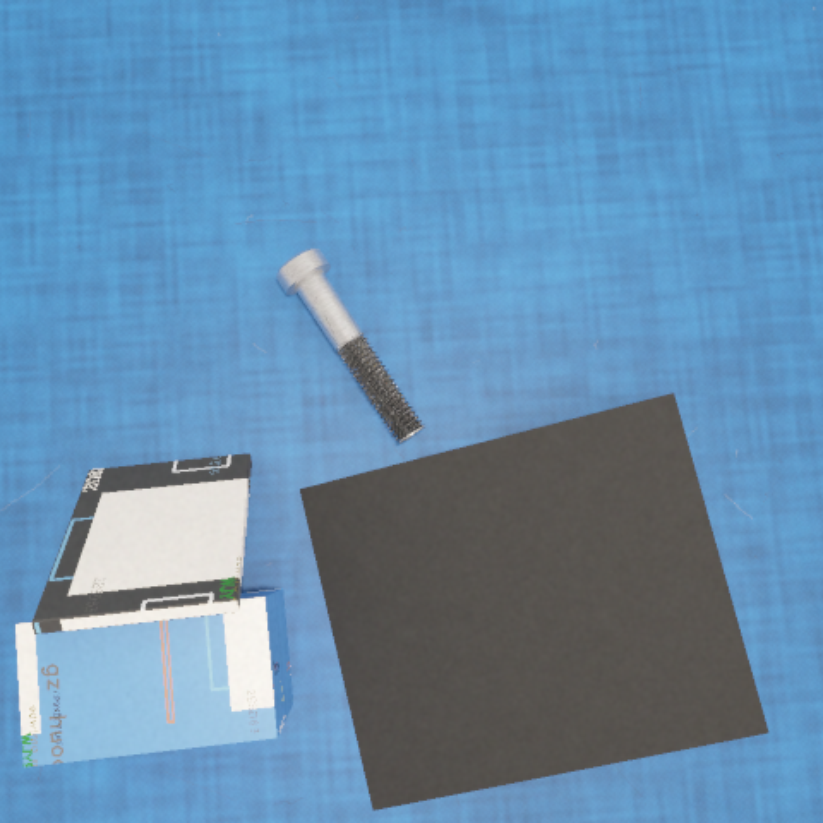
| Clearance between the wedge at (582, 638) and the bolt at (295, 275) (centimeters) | 0.6 centimeters |
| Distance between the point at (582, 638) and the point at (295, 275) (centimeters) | 15.6 centimeters |
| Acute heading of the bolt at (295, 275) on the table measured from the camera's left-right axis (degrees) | 57 deg |
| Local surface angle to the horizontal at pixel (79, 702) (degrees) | 0 deg |
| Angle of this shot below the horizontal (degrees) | 82 deg |
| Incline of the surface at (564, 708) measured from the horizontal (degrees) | 14 deg |
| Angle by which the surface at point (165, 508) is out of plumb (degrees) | 34 deg |
